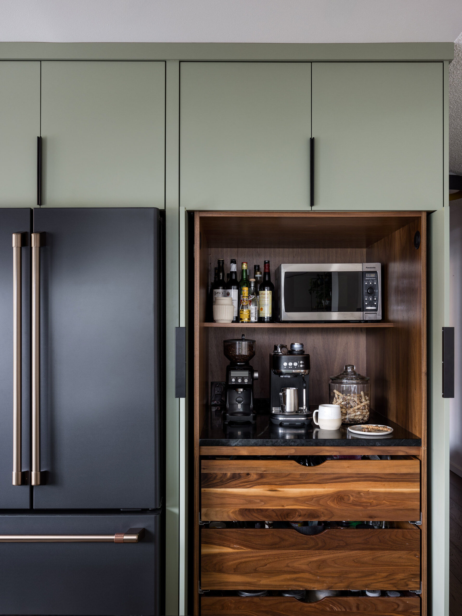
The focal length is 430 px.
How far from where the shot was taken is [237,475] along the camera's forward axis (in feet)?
5.53

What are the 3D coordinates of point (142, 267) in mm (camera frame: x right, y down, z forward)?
(-331, -152, 1603)

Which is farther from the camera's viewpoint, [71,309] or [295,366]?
[295,366]

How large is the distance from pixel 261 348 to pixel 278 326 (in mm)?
453

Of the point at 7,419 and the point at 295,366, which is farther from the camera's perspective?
the point at 295,366

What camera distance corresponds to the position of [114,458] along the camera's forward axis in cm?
158

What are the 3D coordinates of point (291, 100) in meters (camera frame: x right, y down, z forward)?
(0.24, -0.83, 1.71)

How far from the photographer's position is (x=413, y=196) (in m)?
1.70

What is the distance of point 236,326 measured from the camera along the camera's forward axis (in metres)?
1.88

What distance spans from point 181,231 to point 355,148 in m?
0.77

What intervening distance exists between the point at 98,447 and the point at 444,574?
4.60ft

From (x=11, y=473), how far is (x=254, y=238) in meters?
1.45

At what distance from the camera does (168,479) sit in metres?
1.66

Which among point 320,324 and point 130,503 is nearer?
point 130,503

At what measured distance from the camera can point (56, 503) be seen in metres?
1.58

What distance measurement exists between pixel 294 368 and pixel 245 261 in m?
0.67

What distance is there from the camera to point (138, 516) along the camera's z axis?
158 cm

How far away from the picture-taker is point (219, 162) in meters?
1.70

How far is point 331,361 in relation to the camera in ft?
7.68

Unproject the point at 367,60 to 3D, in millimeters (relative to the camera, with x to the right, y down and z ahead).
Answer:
(543, -985, 1701)

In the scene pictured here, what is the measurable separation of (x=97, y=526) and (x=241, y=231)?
1351 mm
